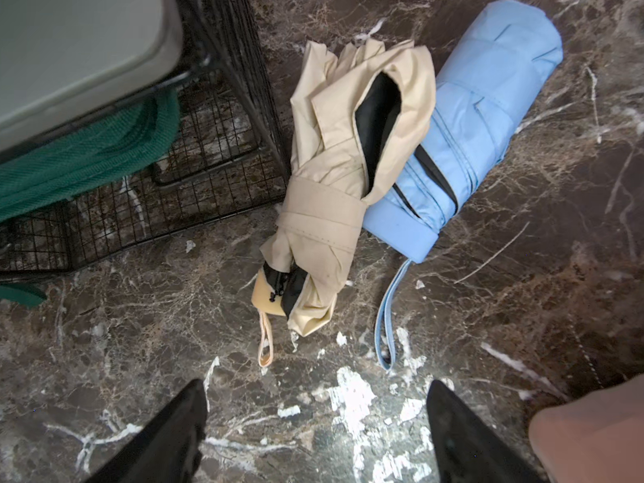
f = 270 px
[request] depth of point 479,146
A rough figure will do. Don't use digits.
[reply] Seven inches
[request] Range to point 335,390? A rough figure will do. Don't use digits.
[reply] Eight inches
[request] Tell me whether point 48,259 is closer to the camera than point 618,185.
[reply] No
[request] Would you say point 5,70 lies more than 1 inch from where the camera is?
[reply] Yes
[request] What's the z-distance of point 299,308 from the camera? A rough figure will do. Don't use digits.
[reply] Six inches
